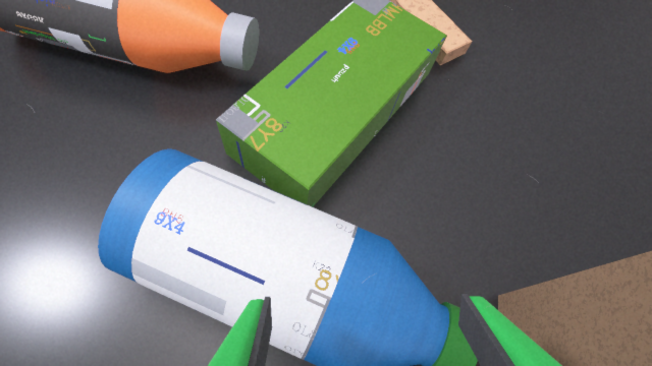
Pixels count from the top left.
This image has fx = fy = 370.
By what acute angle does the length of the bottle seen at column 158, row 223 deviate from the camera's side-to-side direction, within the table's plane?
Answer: about 23°
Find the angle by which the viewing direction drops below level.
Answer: about 65°
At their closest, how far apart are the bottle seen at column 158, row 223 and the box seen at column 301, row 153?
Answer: about 0.3 in
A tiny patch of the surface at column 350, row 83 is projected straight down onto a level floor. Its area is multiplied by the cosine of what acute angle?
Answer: about 0°
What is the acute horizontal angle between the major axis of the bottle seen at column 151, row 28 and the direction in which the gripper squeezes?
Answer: about 14°
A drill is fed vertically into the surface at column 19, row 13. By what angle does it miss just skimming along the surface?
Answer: about 18°
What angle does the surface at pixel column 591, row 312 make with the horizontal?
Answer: about 90°
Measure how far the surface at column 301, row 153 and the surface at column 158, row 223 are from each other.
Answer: about 2.9 in
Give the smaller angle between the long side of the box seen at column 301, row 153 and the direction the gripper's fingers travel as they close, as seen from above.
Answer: about 51°
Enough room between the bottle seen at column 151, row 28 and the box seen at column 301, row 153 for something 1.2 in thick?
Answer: nope
